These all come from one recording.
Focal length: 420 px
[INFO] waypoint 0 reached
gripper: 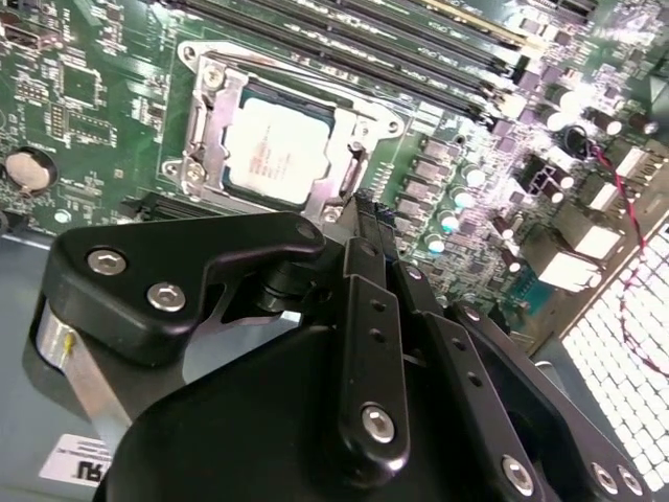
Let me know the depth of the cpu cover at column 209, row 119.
18 cm from the camera.
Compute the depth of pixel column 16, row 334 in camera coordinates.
Looks like 18 cm.
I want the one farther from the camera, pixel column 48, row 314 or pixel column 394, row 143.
Pixel column 394, row 143 is further away.
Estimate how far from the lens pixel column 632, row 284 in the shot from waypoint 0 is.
18 cm from the camera.
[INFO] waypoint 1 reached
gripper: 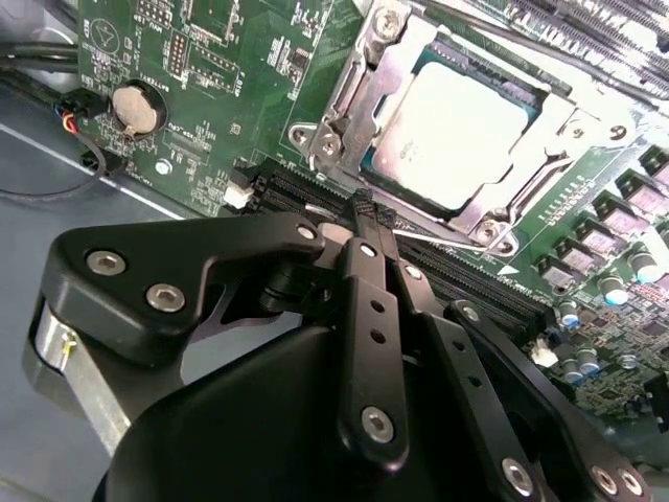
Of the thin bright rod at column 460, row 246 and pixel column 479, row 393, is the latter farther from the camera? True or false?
false
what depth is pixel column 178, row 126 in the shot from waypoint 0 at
Approximately 19 cm.
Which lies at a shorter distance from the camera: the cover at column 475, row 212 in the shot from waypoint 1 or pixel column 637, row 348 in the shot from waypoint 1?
The cover at column 475, row 212 in the shot from waypoint 1 is the nearer one.
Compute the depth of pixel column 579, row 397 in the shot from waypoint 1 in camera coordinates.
It's 21 cm away.
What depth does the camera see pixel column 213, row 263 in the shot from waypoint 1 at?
Approximately 8 cm.
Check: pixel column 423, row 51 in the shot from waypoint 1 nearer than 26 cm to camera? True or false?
true
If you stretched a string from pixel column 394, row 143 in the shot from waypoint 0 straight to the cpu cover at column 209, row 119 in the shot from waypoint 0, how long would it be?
Looks like 8 cm.
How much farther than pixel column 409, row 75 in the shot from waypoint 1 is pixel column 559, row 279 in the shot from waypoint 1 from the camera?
Looks like 3 cm.
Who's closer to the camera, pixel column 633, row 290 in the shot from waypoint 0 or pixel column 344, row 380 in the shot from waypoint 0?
Pixel column 344, row 380 in the shot from waypoint 0 is nearer the lens.
